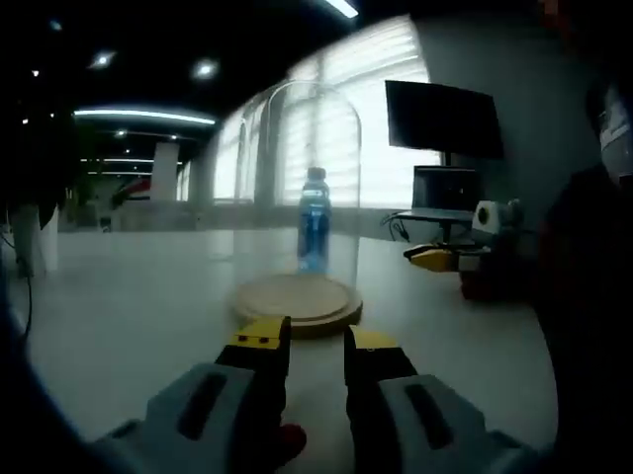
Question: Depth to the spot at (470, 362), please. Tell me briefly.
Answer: The depth of the spot at (470, 362) is 125 millimetres.

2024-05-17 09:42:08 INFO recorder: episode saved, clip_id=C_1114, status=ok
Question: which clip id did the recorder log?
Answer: The logged clip id is C_1114.

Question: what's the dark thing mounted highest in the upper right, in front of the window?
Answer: It's a dark, flat monitor screen.

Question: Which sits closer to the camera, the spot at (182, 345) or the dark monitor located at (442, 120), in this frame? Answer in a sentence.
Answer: Between the spot at (182, 345) and the dark monitor located at (442, 120), the lens is nearest to the spot at (182, 345).

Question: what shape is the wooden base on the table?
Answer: It's round, like a flat disc.

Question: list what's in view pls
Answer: A white table, a clear dome on a round wooden base, a blue bottle, two dark screens, a second gripper, a window with blinds, ceiling lights, and this gripper's own yellow-tipped fingers.

